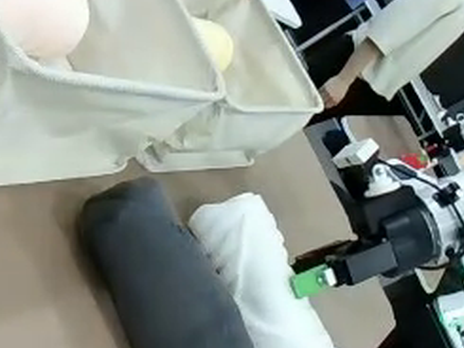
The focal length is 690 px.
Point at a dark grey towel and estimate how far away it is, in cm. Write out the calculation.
Pixel: (178, 316)
Edges: (125, 329), (223, 283)
Span in the image = √((223 − 125)² + (329 − 283)²) = 108 px
Actual span ≈ 8.3 cm
Depth = focal length × actual span ÷ span in the image = 690 × 8.3 ÷ 108 = 53.0 cm
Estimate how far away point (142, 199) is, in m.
0.52
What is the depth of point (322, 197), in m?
1.10
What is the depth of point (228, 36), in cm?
87.3
